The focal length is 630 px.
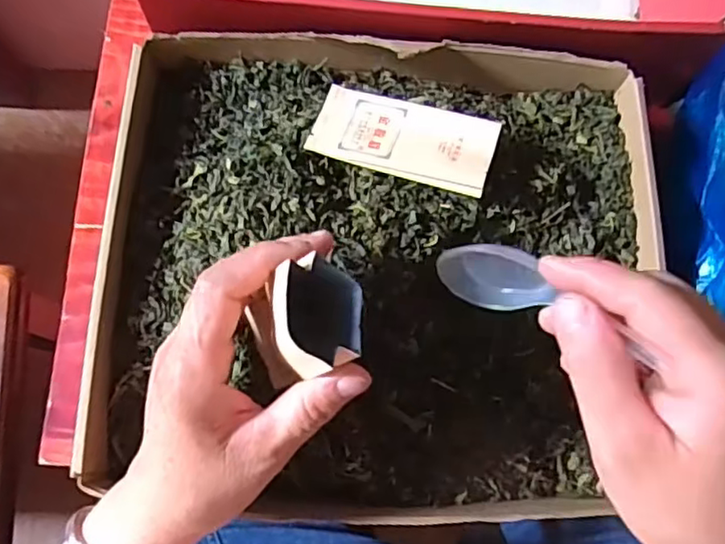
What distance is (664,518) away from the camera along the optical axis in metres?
0.23

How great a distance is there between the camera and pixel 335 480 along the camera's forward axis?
0.35 metres

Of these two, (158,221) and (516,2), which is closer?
(158,221)

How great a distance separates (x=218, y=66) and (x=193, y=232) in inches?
5.00

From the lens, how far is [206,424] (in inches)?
10.53

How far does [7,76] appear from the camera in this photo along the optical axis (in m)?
1.12

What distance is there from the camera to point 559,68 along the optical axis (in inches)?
16.82

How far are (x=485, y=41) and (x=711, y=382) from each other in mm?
275

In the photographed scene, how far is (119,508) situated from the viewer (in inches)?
11.40

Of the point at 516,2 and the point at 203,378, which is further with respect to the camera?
the point at 516,2

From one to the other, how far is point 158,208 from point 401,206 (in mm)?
148

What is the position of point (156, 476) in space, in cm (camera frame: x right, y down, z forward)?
(-9.0, 8.9, 27.6)

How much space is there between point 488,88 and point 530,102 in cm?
3.1

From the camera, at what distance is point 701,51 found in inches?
17.68

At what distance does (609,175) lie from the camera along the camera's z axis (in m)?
0.41

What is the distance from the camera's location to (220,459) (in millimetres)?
269

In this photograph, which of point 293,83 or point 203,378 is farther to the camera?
point 293,83

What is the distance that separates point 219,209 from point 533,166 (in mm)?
196

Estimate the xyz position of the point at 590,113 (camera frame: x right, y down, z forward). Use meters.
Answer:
(0.154, -0.108, 0.427)

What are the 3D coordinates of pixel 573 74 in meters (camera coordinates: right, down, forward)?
(0.144, -0.135, 0.430)

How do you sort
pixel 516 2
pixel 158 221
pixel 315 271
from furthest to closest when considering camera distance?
pixel 516 2 > pixel 158 221 > pixel 315 271

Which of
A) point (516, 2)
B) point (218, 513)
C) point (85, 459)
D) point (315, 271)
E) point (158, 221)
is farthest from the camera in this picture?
point (516, 2)

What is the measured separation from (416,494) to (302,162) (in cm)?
20.6
